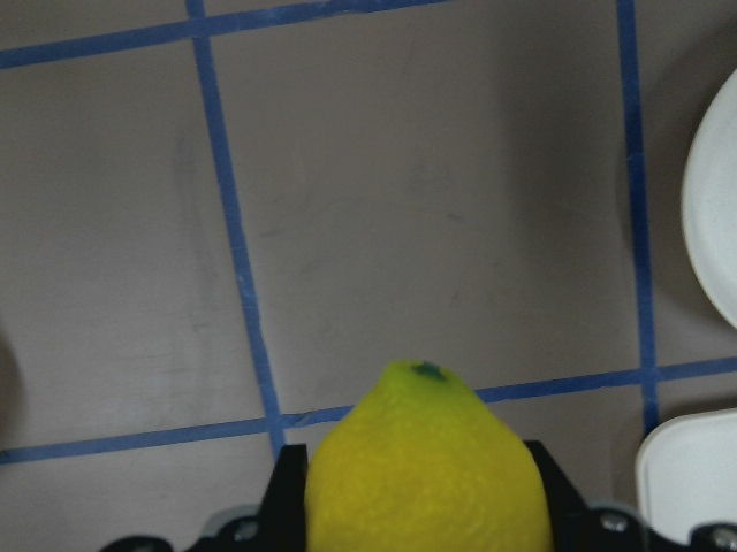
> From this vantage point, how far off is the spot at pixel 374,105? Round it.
approx. 30 centimetres
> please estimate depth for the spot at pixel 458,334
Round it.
approx. 33 centimetres
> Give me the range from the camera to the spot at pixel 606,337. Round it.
approx. 33 centimetres
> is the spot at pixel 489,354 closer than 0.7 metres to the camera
yes
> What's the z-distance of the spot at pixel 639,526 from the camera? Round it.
approx. 11 centimetres
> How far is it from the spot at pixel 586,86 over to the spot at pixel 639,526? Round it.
approx. 26 centimetres
